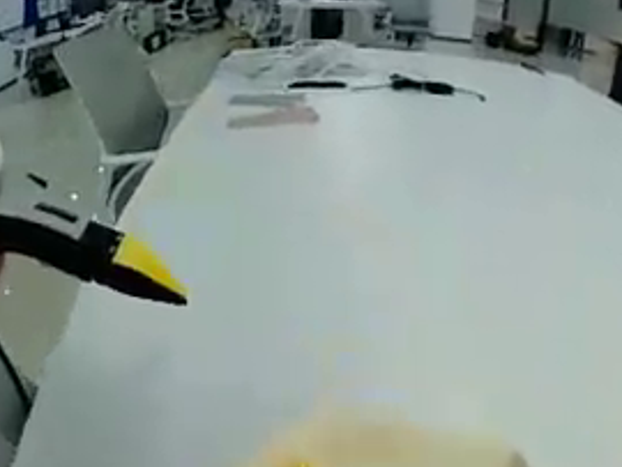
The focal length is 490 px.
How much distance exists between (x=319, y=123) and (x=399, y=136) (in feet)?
0.442

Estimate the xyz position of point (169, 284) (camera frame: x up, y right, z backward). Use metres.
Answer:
(-0.026, -0.079, -0.261)

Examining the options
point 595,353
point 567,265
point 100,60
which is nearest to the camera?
point 595,353

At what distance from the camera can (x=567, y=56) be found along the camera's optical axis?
5.168 m

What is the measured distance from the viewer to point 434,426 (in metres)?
0.276

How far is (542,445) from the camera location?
260 millimetres

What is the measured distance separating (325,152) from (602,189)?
403 millimetres

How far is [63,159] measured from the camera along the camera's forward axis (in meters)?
3.177

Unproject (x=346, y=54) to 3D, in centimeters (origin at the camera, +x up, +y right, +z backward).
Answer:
(47.8, 8.4, -121.2)

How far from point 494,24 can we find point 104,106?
5.616 metres

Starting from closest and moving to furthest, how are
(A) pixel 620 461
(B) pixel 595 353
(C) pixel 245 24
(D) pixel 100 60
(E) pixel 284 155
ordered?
(A) pixel 620 461
(B) pixel 595 353
(E) pixel 284 155
(D) pixel 100 60
(C) pixel 245 24

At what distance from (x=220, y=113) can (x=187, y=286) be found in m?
0.522

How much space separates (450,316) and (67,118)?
15.248 feet

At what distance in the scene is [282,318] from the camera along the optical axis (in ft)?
1.199

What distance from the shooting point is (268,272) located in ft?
1.372

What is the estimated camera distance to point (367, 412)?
28.6 centimetres

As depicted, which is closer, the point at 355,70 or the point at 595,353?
the point at 595,353

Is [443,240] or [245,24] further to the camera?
[245,24]

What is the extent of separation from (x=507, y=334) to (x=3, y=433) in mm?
390

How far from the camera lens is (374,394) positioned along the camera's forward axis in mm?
299

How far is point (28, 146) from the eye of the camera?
3588mm

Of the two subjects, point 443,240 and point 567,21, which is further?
point 567,21

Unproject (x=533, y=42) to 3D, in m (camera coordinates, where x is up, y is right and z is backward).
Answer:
(2.607, 2.679, -5.398)
